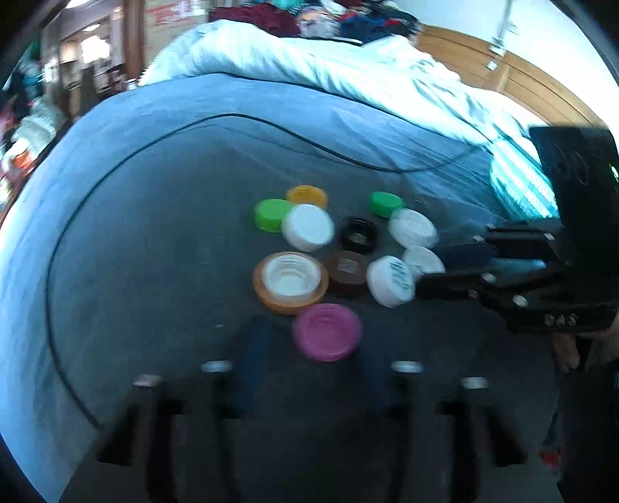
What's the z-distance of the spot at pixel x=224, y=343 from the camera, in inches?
Around 4.5 inches.
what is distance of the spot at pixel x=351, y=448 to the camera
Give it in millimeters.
Its depth is about 85 millimeters.
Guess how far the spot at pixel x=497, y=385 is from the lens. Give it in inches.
Maybe 4.2 inches.
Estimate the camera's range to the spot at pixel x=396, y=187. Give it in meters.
It's 0.227 meters away.
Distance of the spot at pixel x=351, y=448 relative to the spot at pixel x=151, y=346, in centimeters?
Looks like 11.7 centimeters.
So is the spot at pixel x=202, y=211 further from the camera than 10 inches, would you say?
No.
